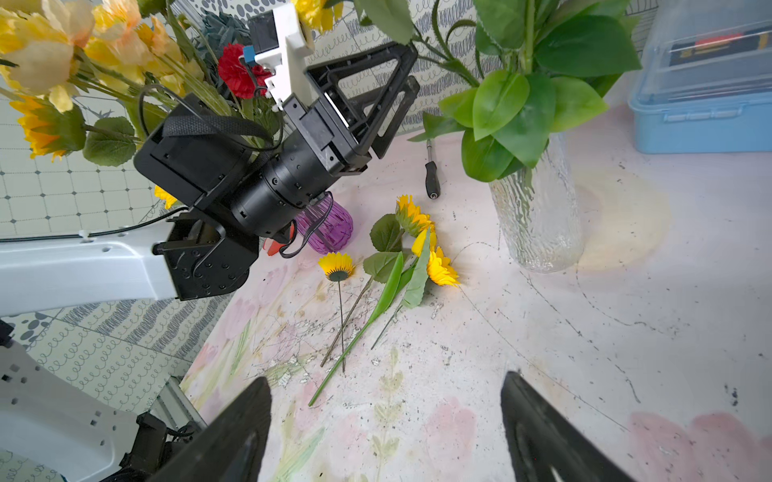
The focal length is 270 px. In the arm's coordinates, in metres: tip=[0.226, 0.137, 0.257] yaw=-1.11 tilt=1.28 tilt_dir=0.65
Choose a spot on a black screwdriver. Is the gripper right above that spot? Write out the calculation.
Black screwdriver: pixel (431, 177)
Going straight down, the gripper lands at: (521, 466)
Error right in the image: about -0.025 m
Error up in the image: about 0.397 m
Image right, in the arm's axes = (cos(yaw), sin(yaw)) = (cos(-1.11), sin(-1.11)) = (0.445, -0.896)
Image up, in the arm's axes = (-sin(yaw), cos(yaw)) = (0.896, 0.445)
Move = error right * image right + error up * image up = -0.025 * (0.445, -0.896) + 0.397 * (0.896, 0.445) = (0.345, 0.199) m
Target = tip + move = (0.226, 0.137) + (0.345, 0.199) = (0.571, 0.336) m
Length of the move = sqrt(0.345^2 + 0.199^2) = 0.398 m
Lined up (within 0.02 m)? 0.398 >= 0.02, so no
